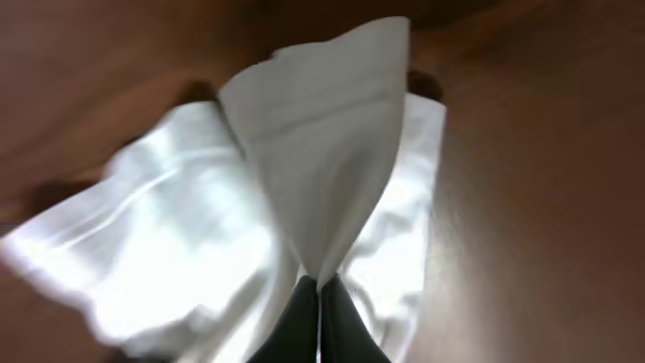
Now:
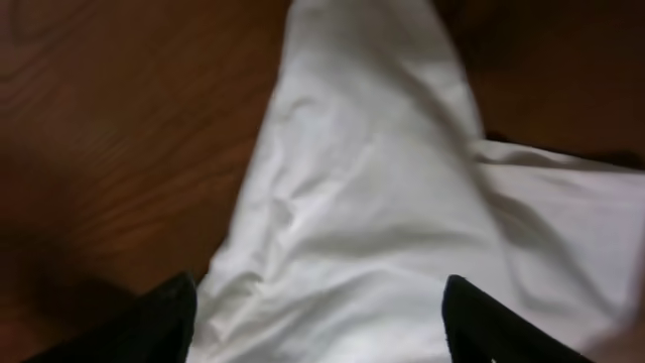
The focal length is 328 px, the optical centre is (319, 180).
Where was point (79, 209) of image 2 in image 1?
out of view
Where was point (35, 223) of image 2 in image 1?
out of view
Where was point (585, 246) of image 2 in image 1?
out of view
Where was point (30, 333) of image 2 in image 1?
out of view
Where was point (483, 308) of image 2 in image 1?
on the gripper
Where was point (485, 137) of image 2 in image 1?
out of view
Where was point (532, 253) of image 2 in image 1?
out of view
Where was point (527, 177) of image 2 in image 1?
out of view
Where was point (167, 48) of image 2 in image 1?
out of view
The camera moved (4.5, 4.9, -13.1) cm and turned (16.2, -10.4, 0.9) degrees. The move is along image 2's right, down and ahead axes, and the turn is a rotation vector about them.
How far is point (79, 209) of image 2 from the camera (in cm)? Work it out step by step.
Match in image 1: out of view, so can't triangulate
Depth by eye ≈ 33.7 cm
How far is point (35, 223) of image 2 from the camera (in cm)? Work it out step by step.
Match in image 1: out of view, so can't triangulate
Depth by eye ≈ 35.8 cm
